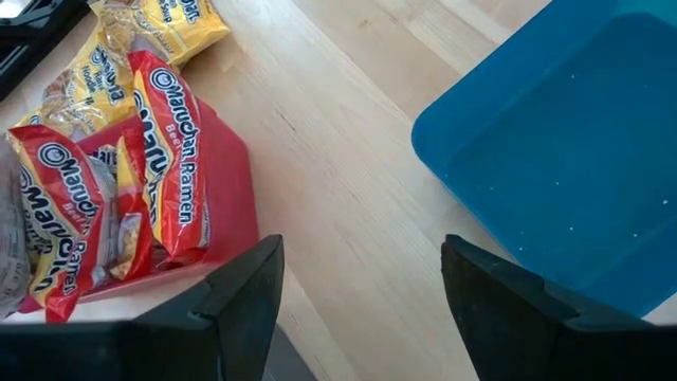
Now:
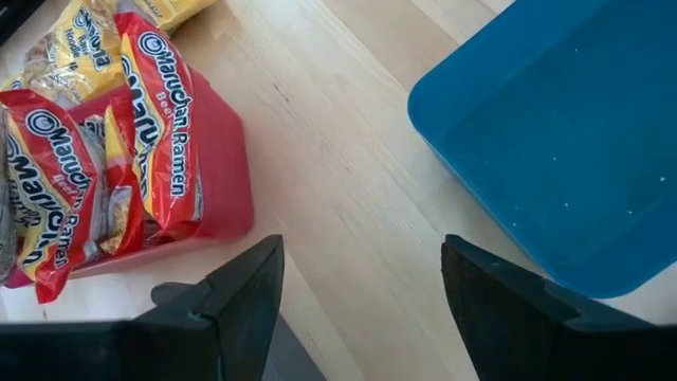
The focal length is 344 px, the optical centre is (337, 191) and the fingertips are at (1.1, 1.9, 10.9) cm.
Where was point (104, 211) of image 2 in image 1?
[112, 237]
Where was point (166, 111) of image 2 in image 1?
[175, 142]
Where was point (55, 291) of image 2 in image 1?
[64, 317]
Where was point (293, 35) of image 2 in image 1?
[299, 67]
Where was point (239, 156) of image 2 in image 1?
[245, 183]
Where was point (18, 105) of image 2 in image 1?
[31, 139]
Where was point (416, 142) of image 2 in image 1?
[421, 169]
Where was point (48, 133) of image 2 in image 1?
[58, 165]
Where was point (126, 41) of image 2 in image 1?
[139, 77]
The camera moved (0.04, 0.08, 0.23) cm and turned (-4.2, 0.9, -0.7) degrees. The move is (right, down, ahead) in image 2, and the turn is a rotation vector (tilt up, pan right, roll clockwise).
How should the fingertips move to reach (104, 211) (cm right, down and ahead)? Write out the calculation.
In image 1: (112, 237)
Lens distortion: small
Corrected for the turn = (112, 237) rotated by (4.2, -0.9, 0.7) degrees = (105, 209)
Parallax in y = 209 - 211 = -2 px, too small to triangulate
Estimated depth ≈ 21.1 cm
Right of the camera = (x - centre x) * depth / focal length = (104 - 337) * 21.1 / 344 = -14.3 cm
Down from the camera = (y - centre y) * depth / focal length = (211 - 191) * 21.1 / 344 = 1.2 cm
Offset = (right, down, depth) - fingertips = (-14.3, 1.2, 21.1) - (1.1, 1.9, 10.9) = (-15.4, -0.7, 10.2) cm
Between the fingers? no
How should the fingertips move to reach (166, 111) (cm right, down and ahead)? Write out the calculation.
In image 1: (175, 142)
Lens distortion: small
Corrected for the turn = (175, 142) rotated by (4.2, -0.9, 0.7) degrees = (167, 113)
Parallax in y = 113 - 111 = 2 px, too small to triangulate
Estimated depth ≈ 19.5 cm
Right of the camera = (x - centre x) * depth / focal length = (166 - 337) * 19.5 / 344 = -9.7 cm
Down from the camera = (y - centre y) * depth / focal length = (111 - 191) * 19.5 / 344 = -4.5 cm
Offset = (right, down, depth) - fingertips = (-9.7, -4.5, 19.5) - (1.1, 1.9, 10.9) = (-10.8, -6.4, 8.6) cm
Between the fingers? no
